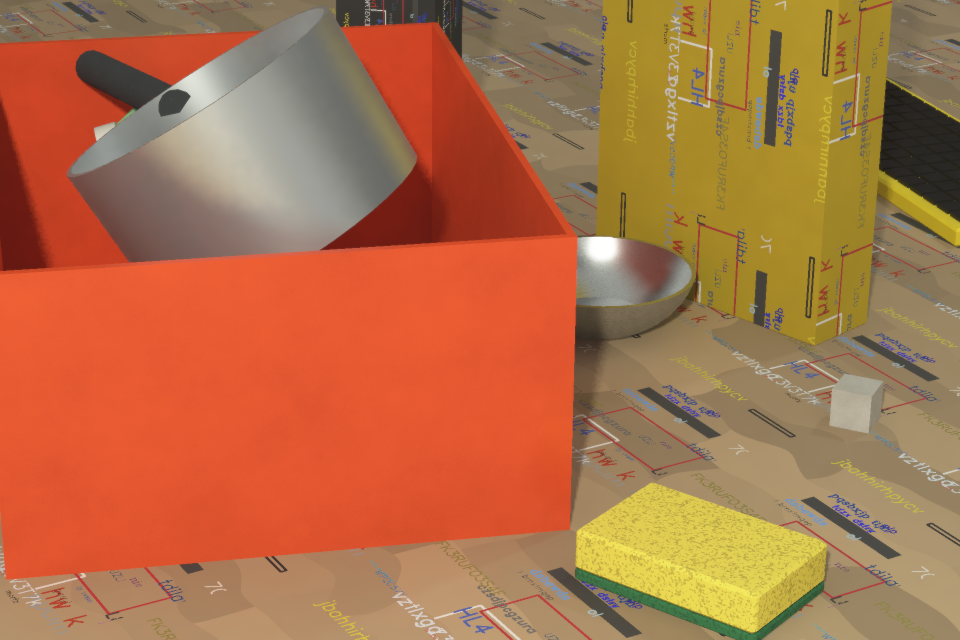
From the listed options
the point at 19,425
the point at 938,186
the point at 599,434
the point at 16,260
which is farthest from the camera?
the point at 938,186

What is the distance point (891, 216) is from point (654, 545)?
593 millimetres

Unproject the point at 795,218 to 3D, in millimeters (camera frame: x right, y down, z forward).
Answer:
(199, -64, 1477)

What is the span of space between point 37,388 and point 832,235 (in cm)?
54.2

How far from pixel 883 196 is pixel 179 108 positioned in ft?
2.007

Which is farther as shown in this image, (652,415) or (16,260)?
(16,260)

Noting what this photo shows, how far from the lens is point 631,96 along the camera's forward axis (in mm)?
1551

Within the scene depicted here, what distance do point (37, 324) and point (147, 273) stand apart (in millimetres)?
60

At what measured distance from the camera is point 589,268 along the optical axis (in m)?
1.566

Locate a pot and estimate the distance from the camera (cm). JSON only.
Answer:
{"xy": [243, 148], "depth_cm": 120.6}

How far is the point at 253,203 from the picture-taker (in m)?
1.214

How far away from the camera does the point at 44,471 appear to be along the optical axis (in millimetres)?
1193

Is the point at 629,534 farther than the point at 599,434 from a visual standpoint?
No

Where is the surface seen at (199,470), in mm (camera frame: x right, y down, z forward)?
(-145, 78, 1210)

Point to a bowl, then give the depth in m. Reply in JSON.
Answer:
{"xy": [627, 282], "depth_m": 1.559}

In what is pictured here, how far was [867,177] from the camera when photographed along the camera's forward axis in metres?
1.482

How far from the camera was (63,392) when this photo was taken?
1.179 m

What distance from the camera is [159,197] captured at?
1218 millimetres

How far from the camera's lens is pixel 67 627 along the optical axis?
1.170 metres
